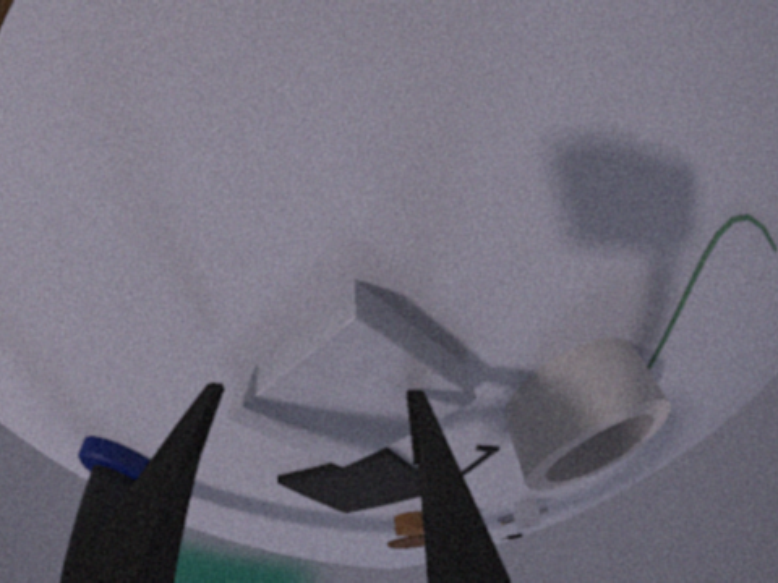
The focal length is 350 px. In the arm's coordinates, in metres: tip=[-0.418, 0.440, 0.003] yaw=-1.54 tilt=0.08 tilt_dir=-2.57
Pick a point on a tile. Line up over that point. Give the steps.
Tile: at (357, 483)
Where the gripper would land: (314, 356)
Offset right in the picture ≈ 0.020 m
Offset up in the picture ≈ -0.141 m
Picture right, in the arm's axes = (cos(yaw), sin(yaw)) = (cos(-1.54), sin(-1.54)) = (0.031, -1.000)
Picture up, in the arm's axes = (-sin(yaw), cos(yaw)) = (1.000, 0.031)
Move = offset right * picture right + offset up * picture up = 0.020 * (0.031, -1.000) + (-0.141) * (1.000, 0.031) = (-0.140, -0.024) m
Goal = tip + move = (-0.418, 0.440) + (-0.140, -0.024) = (-0.558, 0.416) m
Distance to move = sqrt((-0.140)^2 + (-0.024)^2) = 0.142 m
Lined up to begin with (within 0.02 m)? 0.142 >= 0.02, so no
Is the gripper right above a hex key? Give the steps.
Hex key: at (482, 447)
Where the gripper would land: (314, 356)
Offset right in the picture ≈ 0.110 m
Offset up in the picture ≈ -0.102 m
Picture right, in the arm's axes = (cos(yaw), sin(yaw)) = (cos(-1.54), sin(-1.54)) = (0.031, -1.000)
Picture up, in the arm's axes = (-sin(yaw), cos(yaw)) = (1.000, 0.031)
Move = offset right * picture right + offset up * picture up = 0.110 * (0.031, -1.000) + (-0.102) * (1.000, 0.031) = (-0.099, -0.113) m
Goal = tip + move = (-0.418, 0.440) + (-0.099, -0.113) = (-0.517, 0.327) m
Distance to move = sqrt((-0.099)^2 + (-0.113)^2) = 0.150 m
Lined up (within 0.02 m)? 0.150 >= 0.02, so no
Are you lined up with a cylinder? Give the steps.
Cylinder: at (409, 523)
Where the gripper would land: (314, 356)
Offset right in the picture ≈ 0.074 m
Offset up in the picture ≈ -0.257 m
Picture right, in the arm's axes = (cos(yaw), sin(yaw)) = (cos(-1.54), sin(-1.54)) = (0.031, -1.000)
Picture up, in the arm's axes = (-sin(yaw), cos(yaw)) = (1.000, 0.031)
Move = offset right * picture right + offset up * picture up = 0.074 * (0.031, -1.000) + (-0.257) * (1.000, 0.031) = (-0.255, -0.082) m
Goal = tip + move = (-0.418, 0.440) + (-0.255, -0.082) = (-0.673, 0.358) m
Distance to move = sqrt((-0.255)^2 + (-0.082)^2) = 0.268 m
Lined up (within 0.02 m)? 0.268 >= 0.02, so no
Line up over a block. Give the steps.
Block: at (525, 515)
Where the gripper would land: (314, 356)
Offset right in the picture ≈ 0.222 m
Offset up in the picture ≈ -0.289 m
Picture right, in the arm's axes = (cos(yaw), sin(yaw)) = (cos(-1.54), sin(-1.54)) = (0.031, -1.000)
Picture up, in the arm's axes = (-sin(yaw), cos(yaw)) = (1.000, 0.031)
Move = offset right * picture right + offset up * picture up = 0.222 * (0.031, -1.000) + (-0.289) * (1.000, 0.031) = (-0.282, -0.231) m
Goal = tip + move = (-0.418, 0.440) + (-0.282, -0.231) = (-0.700, 0.209) m
Distance to move = sqrt((-0.282)^2 + (-0.231)^2) = 0.365 m
Lined up to begin with (within 0.02 m)? 0.365 >= 0.02, so no
